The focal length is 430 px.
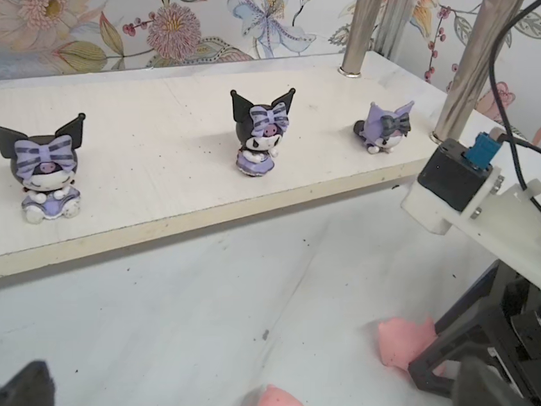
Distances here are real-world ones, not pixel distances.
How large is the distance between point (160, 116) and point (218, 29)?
36.5cm

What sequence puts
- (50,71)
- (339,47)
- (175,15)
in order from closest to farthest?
1. (50,71)
2. (175,15)
3. (339,47)

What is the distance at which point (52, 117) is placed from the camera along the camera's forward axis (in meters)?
0.351

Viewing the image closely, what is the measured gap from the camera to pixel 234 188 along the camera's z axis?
33.0 centimetres

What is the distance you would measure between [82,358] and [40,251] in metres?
0.072

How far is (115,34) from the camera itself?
601mm

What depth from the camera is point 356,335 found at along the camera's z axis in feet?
1.109

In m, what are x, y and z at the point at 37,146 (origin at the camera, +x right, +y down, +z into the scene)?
(-0.133, -0.031, 0.239)

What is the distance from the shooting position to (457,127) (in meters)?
0.436

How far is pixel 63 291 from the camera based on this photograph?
31.3 centimetres

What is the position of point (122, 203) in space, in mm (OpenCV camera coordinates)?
(-102, -1, 294)

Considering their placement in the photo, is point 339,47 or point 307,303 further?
point 339,47

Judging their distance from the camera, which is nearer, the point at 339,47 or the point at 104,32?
the point at 104,32

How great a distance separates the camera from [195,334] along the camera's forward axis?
0.310 metres

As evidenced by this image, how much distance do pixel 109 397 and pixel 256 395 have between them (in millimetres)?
89

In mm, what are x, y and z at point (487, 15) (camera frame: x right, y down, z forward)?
(195, -159, 379)

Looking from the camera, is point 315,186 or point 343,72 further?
point 343,72

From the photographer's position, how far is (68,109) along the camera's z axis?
36.7 cm

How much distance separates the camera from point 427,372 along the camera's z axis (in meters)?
0.301

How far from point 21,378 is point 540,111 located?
2.634 feet

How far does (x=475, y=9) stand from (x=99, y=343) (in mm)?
773

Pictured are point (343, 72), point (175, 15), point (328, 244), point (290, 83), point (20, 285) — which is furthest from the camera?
point (175, 15)

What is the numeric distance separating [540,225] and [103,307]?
0.926 feet
